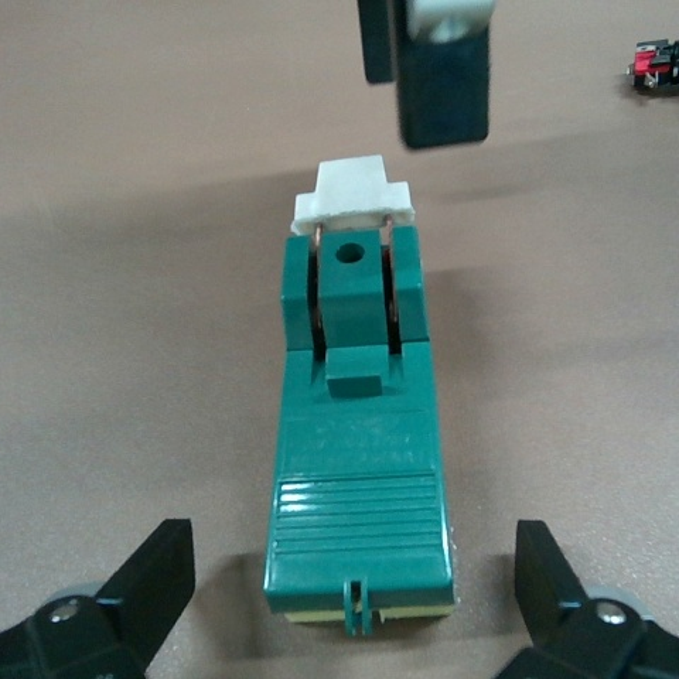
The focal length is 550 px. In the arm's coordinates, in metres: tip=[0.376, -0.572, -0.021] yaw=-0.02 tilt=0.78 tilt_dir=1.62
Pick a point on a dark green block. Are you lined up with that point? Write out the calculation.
Dark green block: pixel (358, 468)
Spot straight below the gripper: (354, 552)
Error right in the picture ~ 0.007 m
Error up in the picture ~ 0.005 m
Picture right, in the arm's axes = (cos(yaw), sin(yaw)) = (cos(-0.02), sin(-0.02)) = (1.000, -0.020)
Picture up, in the arm's axes = (-sin(yaw), cos(yaw)) = (0.020, 1.000)
Move = error right * picture right + error up * picture up = 0.007 * (1.000, -0.020) + 0.005 * (0.020, 1.000) = (0.007, 0.005) m
Target = tip + move = (0.376, -0.572) + (0.007, 0.005) = (0.383, -0.567) m
Distance to move = sqrt(0.007**2 + 0.005**2) = 0.009 m
Lined up (within 0.02 m)? 0.009 < 0.02, so yes
